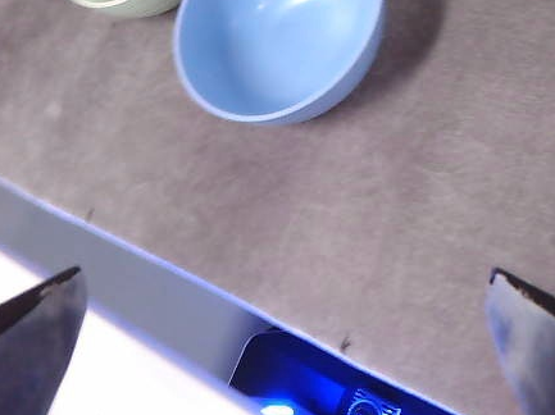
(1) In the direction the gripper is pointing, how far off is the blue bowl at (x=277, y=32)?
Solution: 29 cm.
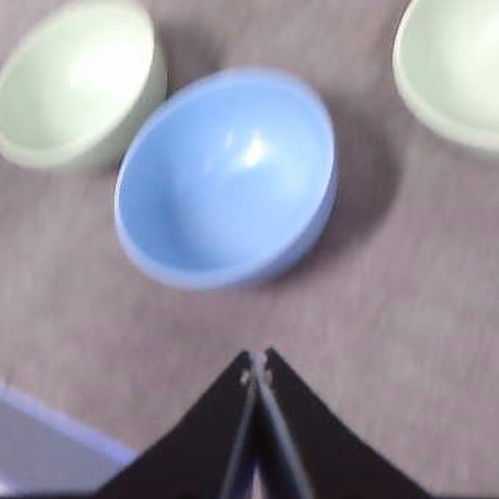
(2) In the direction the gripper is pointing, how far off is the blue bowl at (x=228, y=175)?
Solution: 30 cm.
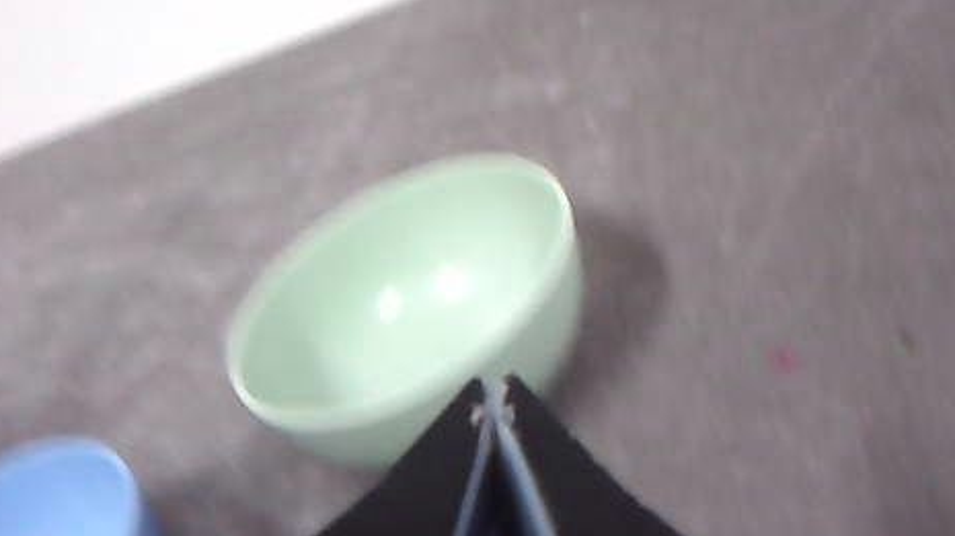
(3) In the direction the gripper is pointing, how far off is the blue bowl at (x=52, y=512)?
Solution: 17 cm.
